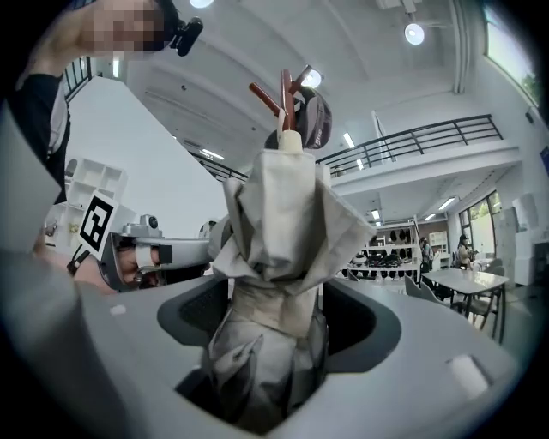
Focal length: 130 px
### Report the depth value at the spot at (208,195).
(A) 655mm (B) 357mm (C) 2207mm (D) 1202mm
C

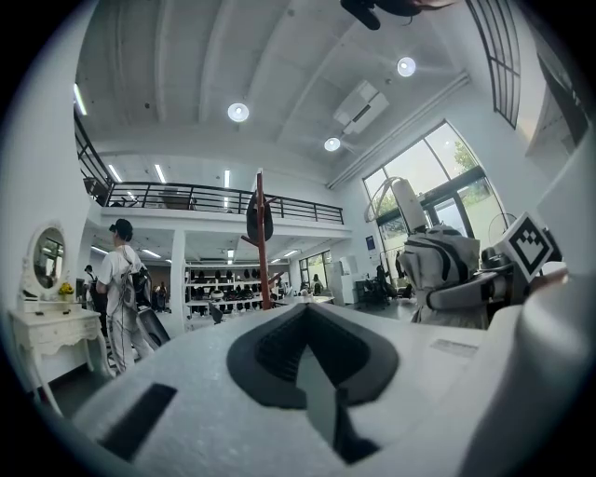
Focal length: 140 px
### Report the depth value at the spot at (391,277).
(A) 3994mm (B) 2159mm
A

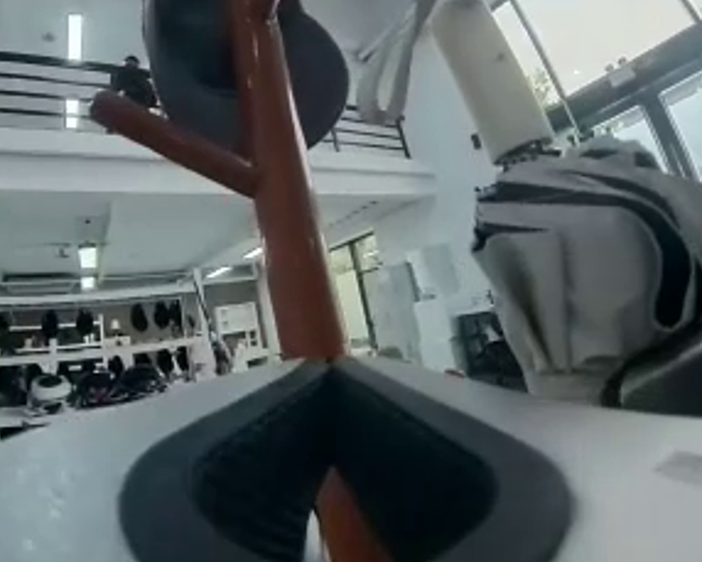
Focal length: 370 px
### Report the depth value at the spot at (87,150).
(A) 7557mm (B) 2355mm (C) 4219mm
B

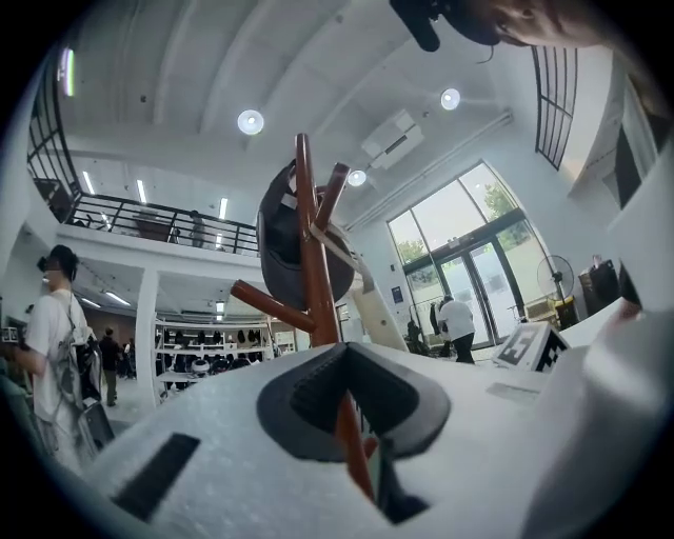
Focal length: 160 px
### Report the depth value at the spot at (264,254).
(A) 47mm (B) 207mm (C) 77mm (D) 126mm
B

